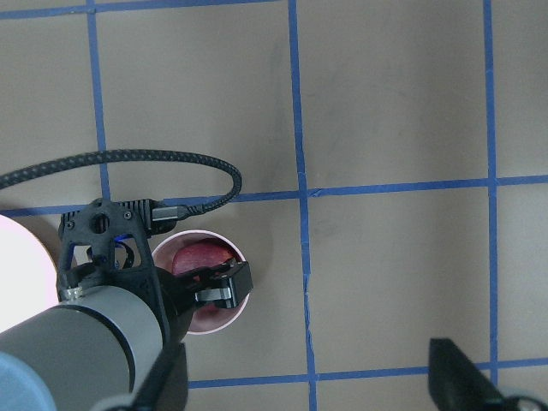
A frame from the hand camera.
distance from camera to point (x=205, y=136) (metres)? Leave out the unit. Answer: 0.487
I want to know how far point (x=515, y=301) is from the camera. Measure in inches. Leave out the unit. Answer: 20.0
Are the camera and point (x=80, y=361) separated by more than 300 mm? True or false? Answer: false
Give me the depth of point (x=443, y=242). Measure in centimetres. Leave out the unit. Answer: 50.0
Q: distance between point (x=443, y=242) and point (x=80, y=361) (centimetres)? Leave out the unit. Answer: 43.7
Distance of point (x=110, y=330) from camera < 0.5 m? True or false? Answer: true
